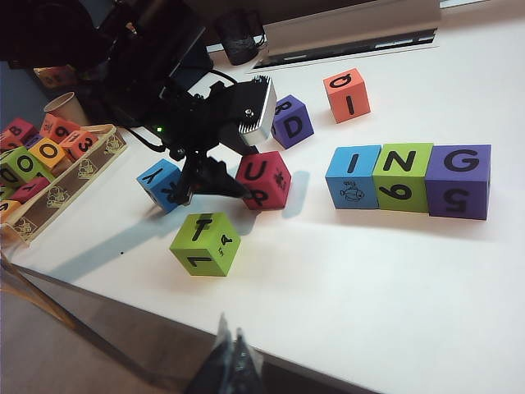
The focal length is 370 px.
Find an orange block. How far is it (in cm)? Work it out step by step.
Pixel: (345, 88)
Edge pixels: (340, 73), (354, 116)
Size in pixels = sqrt((354 - 340)**2 + (116 - 73)**2) = 45 px
True size ~ 6.7 cm
Distance = focal length * true size / size in pixels = 370 * 6.7 / 45 = 55.1 cm
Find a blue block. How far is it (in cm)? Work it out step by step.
Pixel: (349, 174)
Edge pixels: (352, 208), (353, 146)
Size in pixels = sqrt((353 - 352)**2 + (208 - 146)**2) = 62 px
True size ~ 7.0 cm
Distance = focal length * true size / size in pixels = 370 * 7.0 / 62 = 41.8 cm
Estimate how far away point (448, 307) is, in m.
0.305
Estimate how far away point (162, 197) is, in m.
0.536
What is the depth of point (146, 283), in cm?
45.6
